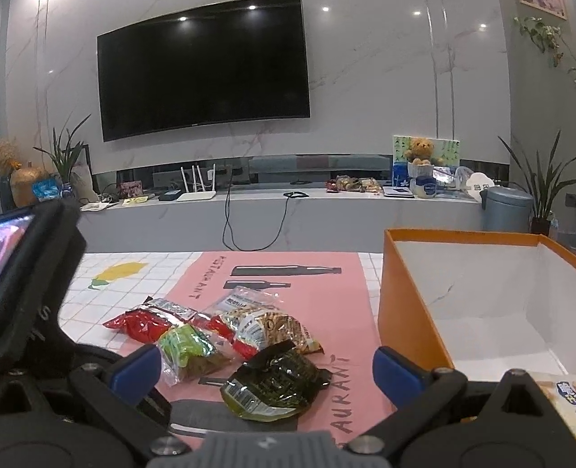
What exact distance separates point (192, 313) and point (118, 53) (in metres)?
1.812

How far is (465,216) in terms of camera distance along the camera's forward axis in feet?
4.828

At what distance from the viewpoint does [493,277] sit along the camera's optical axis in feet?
1.123

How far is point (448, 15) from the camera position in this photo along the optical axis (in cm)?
141.3

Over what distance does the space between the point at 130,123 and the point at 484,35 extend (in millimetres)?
2035

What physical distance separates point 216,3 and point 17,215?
1790 mm

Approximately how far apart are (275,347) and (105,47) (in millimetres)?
1998

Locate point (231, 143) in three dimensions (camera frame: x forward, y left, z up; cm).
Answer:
(174.9, 29.6, 48.6)

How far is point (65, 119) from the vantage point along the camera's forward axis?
176.4cm

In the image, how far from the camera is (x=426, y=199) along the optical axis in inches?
59.27

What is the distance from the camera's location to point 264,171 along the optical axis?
1.796m

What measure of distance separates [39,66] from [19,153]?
25.94 inches

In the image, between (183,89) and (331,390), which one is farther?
(183,89)

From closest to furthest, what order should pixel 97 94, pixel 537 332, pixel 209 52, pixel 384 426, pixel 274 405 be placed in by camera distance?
pixel 384 426
pixel 274 405
pixel 537 332
pixel 209 52
pixel 97 94

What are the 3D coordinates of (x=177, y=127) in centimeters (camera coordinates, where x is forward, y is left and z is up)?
(165.7, 56.9, 57.1)

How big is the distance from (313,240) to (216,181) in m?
0.627

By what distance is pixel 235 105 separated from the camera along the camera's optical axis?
5.244 feet

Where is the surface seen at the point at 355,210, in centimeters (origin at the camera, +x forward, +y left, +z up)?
(153.5, -30.7, 11.0)

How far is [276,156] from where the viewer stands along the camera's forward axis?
1.762 m

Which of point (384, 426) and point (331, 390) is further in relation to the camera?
point (331, 390)

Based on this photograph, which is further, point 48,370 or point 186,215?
point 186,215

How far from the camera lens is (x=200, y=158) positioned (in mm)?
1791

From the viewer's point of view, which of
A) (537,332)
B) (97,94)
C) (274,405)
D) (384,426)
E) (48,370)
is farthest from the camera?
(97,94)
